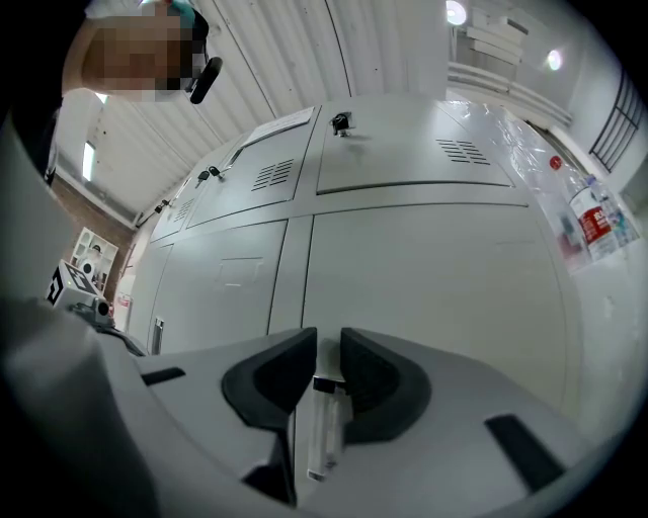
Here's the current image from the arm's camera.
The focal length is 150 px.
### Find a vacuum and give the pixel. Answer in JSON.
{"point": null}

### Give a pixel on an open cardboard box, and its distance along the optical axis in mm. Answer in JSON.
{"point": null, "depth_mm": null}

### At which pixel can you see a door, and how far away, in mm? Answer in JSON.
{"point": [436, 272], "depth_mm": 104}

